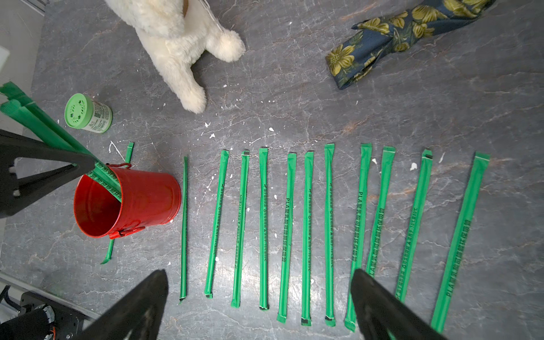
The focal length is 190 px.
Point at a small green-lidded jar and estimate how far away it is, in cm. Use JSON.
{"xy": [87, 115], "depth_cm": 38.1}
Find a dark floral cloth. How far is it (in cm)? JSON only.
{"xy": [384, 36], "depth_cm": 25.4}
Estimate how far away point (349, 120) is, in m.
0.29
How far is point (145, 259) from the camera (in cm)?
36.5
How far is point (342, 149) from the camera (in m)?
0.29
